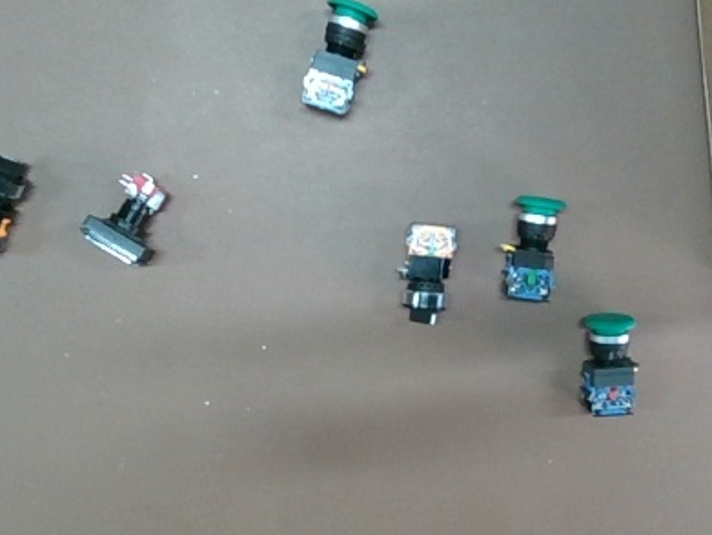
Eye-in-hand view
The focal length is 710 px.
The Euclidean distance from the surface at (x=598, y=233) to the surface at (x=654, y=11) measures 0.168 meters.
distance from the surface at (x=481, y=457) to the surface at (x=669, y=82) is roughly 0.327 meters
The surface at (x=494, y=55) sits 0.547 meters from the camera.
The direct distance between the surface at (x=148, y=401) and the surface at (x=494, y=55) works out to 0.386 meters.
